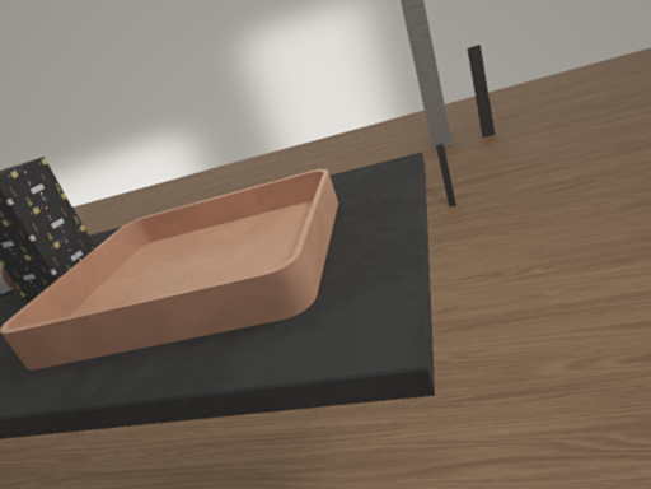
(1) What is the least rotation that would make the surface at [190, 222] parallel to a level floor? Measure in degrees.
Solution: 90
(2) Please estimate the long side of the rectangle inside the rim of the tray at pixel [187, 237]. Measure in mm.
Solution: 361
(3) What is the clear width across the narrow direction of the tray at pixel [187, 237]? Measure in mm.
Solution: 321
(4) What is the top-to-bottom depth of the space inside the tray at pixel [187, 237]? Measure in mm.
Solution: 46
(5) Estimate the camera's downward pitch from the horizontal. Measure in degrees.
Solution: 23
